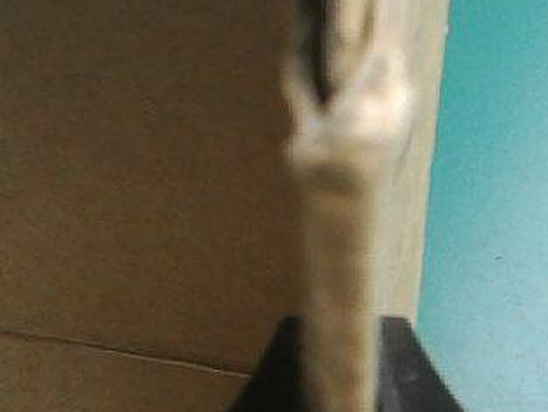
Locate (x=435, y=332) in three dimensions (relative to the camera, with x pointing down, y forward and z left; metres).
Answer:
(0.035, 0.243, -0.045)

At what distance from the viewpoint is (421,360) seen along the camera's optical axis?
10.5 cm

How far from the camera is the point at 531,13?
286mm

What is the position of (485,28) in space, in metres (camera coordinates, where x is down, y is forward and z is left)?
(-0.060, 0.286, -0.072)

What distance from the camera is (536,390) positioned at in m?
0.233

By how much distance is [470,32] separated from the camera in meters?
0.286

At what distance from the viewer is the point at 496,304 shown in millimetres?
244

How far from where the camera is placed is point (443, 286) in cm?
24.8

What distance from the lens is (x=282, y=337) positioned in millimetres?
112

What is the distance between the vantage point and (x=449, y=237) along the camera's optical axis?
0.834 feet

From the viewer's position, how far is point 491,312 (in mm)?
243
